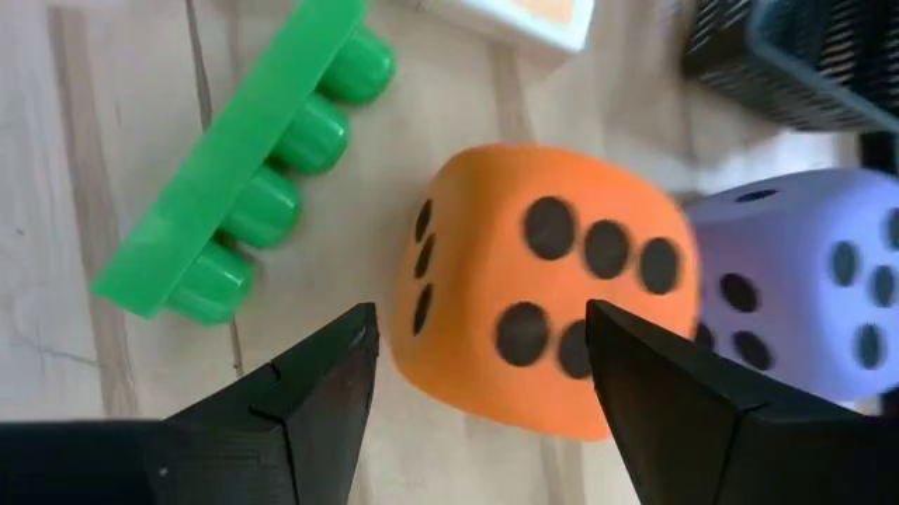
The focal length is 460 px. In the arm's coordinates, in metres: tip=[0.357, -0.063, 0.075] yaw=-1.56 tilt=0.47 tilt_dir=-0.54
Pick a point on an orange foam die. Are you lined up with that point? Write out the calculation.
Orange foam die: at (541, 293)
Where the gripper would land: (479, 320)
Gap right in the picture ≈ 0.016 m
Gap up in the picture ≈ 0.007 m
Picture right, in the arm's axes = (cos(yaw), sin(yaw)) = (cos(-1.56), sin(-1.56)) = (0.011, -1.000)
Picture up, in the arm's axes = (-sin(yaw), cos(yaw)) = (1.000, 0.011)
Move = gap right × picture right + gap up × picture up = 0.016 × (0.011, -1.000) + 0.007 × (1.000, 0.011) = (0.007, -0.016) m
New position = tip + move = (0.357, -0.063) + (0.007, -0.016) = (0.364, -0.079) m
Length of the move = √(0.007² + (-0.016)²) = 0.017 m
Lined up (within 0.02 m)? 0.017 < 0.02, so yes
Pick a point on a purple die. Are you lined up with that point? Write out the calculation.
Purple die: at (814, 281)
Where the gripper would land: (479, 320)
Gap right in the picture ≈ 0.119 m
Gap up in the picture ≈ 0.010 m
Picture right, in the arm's axes = (cos(yaw), sin(yaw)) = (cos(-1.56), sin(-1.56)) = (0.011, -1.000)
Picture up, in the arm's axes = (-sin(yaw), cos(yaw)) = (1.000, 0.011)
Move = gap right × picture right + gap up × picture up = 0.119 × (0.011, -1.000) + 0.010 × (1.000, 0.011) = (0.011, -0.119) m
New position = tip + move = (0.357, -0.063) + (0.011, -0.119) = (0.368, -0.182) m
Length of the move = √(0.011² + (-0.119)²) = 0.120 m
Lined up (within 0.02 m)? 0.120 ≥ 0.02, so no
